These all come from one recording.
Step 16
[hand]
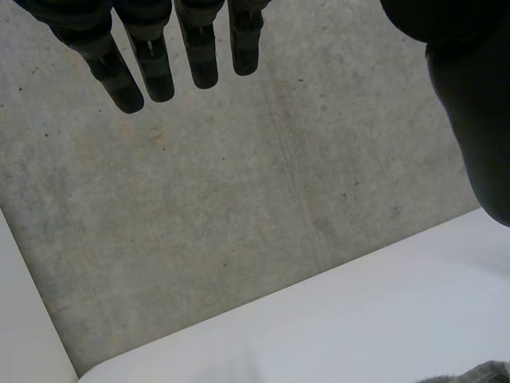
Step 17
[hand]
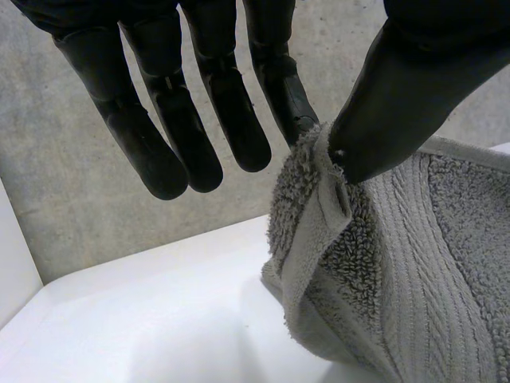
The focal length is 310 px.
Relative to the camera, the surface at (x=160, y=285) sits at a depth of 43.2 cm.
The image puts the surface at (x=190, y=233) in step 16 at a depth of 66.2 cm.
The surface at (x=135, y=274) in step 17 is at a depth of 50.0 cm.
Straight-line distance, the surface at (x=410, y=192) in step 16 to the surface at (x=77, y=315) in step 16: 78.6 cm.
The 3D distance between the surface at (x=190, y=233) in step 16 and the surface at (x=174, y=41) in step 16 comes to 39.2 cm.
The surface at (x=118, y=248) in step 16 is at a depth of 63.8 cm.
